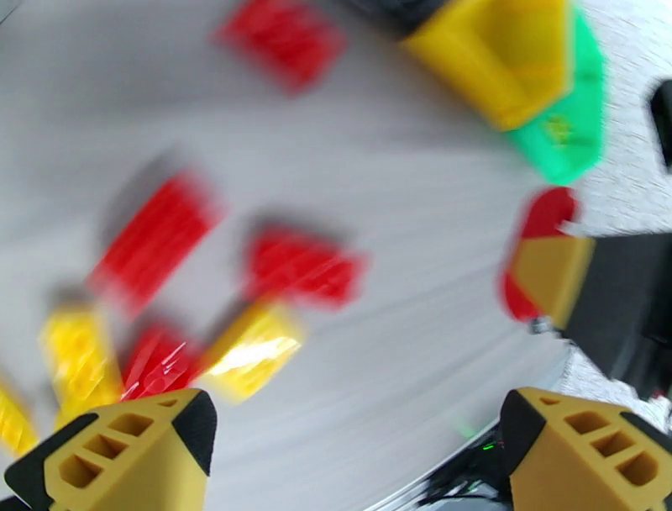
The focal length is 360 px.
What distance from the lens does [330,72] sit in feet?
0.64

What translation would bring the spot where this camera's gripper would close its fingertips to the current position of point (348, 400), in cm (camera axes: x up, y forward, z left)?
(-6.7, 16.1, 0.1)

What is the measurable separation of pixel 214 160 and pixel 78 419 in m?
0.14

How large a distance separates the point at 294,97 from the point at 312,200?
61mm

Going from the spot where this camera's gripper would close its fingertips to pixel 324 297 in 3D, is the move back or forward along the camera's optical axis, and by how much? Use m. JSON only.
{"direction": "forward", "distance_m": 0.108}

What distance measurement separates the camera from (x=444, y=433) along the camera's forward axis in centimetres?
34.5

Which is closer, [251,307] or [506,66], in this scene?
[251,307]

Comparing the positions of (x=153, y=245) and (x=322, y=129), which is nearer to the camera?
(x=153, y=245)

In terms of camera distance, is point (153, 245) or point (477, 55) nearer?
point (153, 245)

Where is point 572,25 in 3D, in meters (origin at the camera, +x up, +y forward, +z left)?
(0.235, 0.249, -0.239)

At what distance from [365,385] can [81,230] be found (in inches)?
8.74

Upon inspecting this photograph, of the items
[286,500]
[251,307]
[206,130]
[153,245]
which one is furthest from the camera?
[286,500]

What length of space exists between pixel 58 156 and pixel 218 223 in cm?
9.7

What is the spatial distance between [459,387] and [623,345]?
0.27 metres

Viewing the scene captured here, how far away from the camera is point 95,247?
0.14 m

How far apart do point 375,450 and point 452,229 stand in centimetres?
20.9

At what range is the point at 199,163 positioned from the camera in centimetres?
16.4

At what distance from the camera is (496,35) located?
0.27 m

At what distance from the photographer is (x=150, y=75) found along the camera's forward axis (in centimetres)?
13.8

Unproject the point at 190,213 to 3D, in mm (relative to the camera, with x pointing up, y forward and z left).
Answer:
(16, 147, 70)

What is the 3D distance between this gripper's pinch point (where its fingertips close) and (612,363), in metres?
0.09

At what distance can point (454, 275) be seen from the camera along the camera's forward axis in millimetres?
293

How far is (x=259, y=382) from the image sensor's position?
18.7 centimetres

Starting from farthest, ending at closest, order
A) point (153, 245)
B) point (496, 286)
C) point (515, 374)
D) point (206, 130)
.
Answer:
point (515, 374)
point (496, 286)
point (206, 130)
point (153, 245)

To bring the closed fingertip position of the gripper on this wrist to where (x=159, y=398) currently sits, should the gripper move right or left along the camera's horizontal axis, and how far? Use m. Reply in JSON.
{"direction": "left", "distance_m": 0.052}

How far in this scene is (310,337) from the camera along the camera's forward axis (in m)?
0.22

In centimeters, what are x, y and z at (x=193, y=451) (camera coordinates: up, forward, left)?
(-5.5, 7.7, 4.2)
